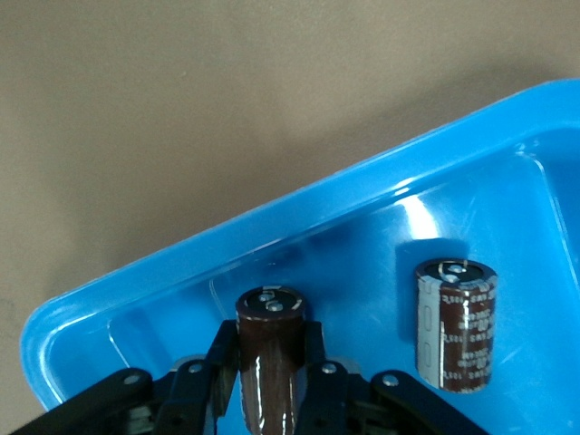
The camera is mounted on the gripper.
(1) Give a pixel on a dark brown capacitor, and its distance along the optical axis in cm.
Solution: <268, 318>, 14 cm
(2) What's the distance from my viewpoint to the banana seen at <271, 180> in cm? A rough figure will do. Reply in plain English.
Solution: This photo doesn't show any banana.
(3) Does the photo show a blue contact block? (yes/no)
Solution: no
